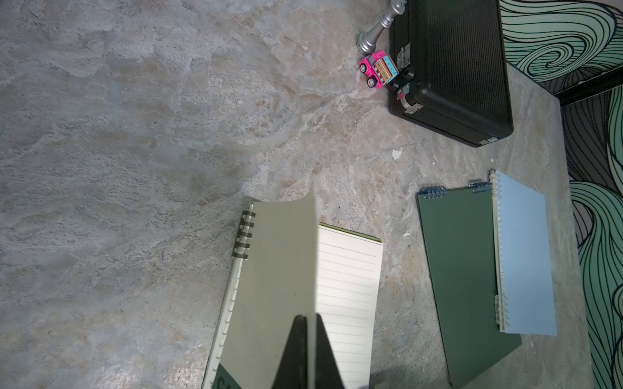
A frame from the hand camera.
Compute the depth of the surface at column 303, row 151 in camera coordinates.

roughly 0.271 m

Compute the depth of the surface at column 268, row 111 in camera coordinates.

roughly 0.261 m

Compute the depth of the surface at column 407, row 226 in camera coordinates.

roughly 0.320 m

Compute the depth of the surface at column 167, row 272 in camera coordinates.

roughly 0.199 m

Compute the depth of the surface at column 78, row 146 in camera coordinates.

roughly 0.188 m

